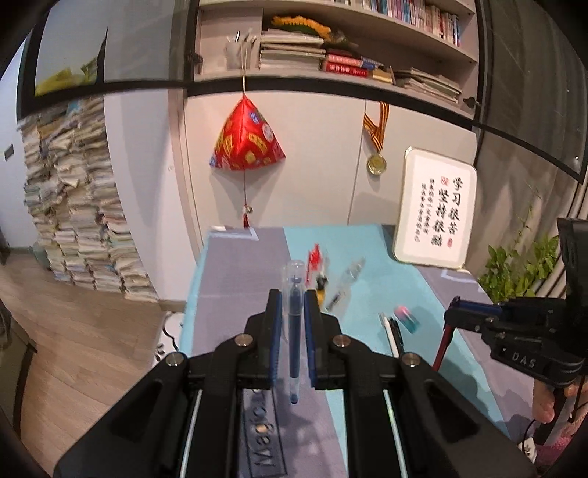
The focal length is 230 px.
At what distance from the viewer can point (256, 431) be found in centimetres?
18.1

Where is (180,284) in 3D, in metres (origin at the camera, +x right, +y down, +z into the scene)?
(-0.454, 0.174, 0.800)

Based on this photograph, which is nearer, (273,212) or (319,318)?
(319,318)

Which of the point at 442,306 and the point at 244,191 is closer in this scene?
the point at 442,306

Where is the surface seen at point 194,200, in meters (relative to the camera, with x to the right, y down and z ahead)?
(-0.328, -0.127, 0.676)

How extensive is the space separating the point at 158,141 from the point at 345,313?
613mm

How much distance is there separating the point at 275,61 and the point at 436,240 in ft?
2.113

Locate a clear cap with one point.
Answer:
(295, 271)

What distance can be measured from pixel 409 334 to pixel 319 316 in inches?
11.30

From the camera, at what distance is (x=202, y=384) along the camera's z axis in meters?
0.062

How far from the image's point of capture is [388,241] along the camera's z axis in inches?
19.64

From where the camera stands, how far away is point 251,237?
0.486 meters

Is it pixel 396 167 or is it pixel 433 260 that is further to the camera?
pixel 396 167

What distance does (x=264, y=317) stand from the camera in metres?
0.094

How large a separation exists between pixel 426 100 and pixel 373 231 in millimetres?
515

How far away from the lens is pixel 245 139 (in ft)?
1.492

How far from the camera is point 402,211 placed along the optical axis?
420 mm

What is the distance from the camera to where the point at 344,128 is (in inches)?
23.46
